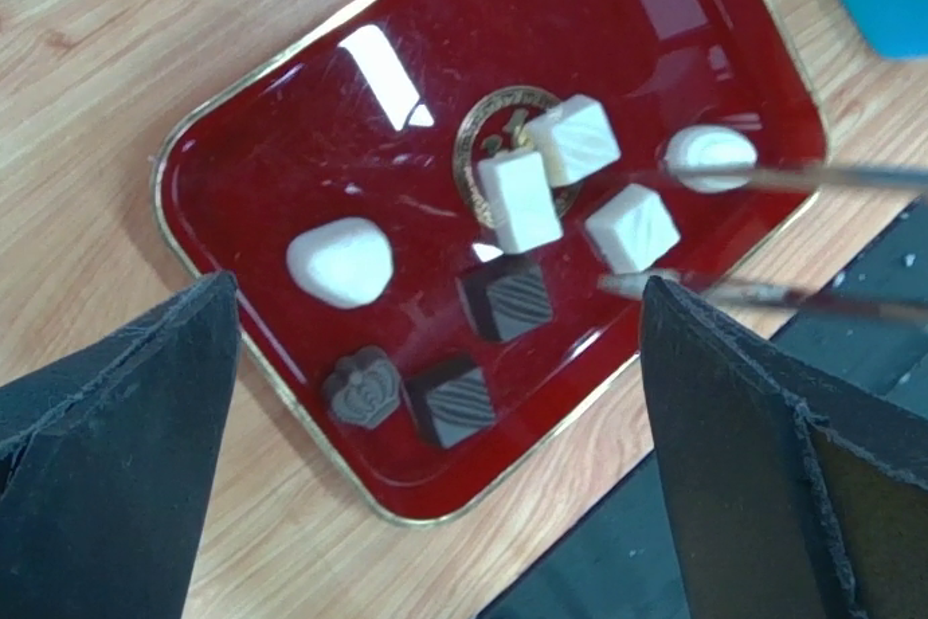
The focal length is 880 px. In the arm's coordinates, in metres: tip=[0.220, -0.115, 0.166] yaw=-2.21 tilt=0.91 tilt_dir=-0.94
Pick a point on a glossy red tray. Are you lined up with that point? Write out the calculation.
Glossy red tray: at (511, 26)
Spot straight below the gripper: (276, 236)
Gap right in the image ≈ 0.086 m
Gap up in the image ≈ 0.076 m
Image right, in the arm's axes = (cos(yaw), sin(yaw)) = (cos(-2.21), sin(-2.21)) = (-0.597, -0.803)
Image up, in the arm's axes = (-sin(yaw), cos(yaw)) = (0.803, -0.597)
Move = gap right × image right + gap up × image up = 0.086 × (-0.597, -0.803) + 0.076 × (0.803, -0.597) = (0.010, -0.114) m
Goal = tip + move = (0.220, -0.115) + (0.010, -0.114) = (0.230, -0.229) m
Distance to move = √(0.010² + (-0.114)²) = 0.114 m
Lined up (within 0.02 m)? 0.114 ≥ 0.02, so no
